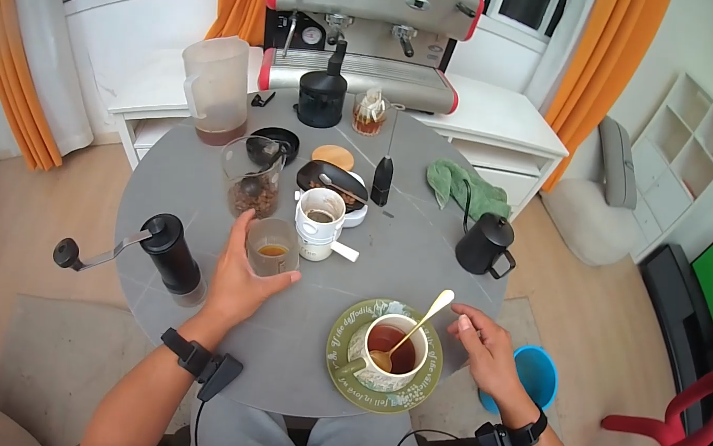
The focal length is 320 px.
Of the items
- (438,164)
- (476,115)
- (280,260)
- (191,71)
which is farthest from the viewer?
(476,115)

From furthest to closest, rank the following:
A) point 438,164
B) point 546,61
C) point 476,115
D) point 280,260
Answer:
point 546,61 > point 476,115 > point 438,164 > point 280,260

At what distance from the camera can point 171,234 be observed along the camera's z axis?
0.309 meters

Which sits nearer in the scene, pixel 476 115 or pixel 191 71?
pixel 191 71

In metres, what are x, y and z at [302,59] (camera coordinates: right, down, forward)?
(-0.152, -0.484, 0.851)

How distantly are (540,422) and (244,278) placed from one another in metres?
0.437

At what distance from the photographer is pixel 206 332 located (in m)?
0.324

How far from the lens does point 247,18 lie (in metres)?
0.995

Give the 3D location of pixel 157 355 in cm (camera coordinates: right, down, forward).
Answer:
(-22.1, 14.8, 28.5)

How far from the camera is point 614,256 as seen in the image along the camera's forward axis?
1541 mm

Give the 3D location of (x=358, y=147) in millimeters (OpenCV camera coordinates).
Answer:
(6, -167, 699)

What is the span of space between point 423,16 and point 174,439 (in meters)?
1.223

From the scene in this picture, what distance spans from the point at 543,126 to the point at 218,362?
150.3cm

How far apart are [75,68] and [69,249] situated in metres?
1.439

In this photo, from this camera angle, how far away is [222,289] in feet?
1.175

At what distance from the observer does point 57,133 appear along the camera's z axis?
1.040 meters

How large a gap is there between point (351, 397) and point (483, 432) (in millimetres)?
191

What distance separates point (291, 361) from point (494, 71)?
5.269 ft

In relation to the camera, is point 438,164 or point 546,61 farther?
point 546,61

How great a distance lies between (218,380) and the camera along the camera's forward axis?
1.086ft

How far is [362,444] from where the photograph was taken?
0.451 meters

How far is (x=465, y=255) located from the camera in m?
0.544
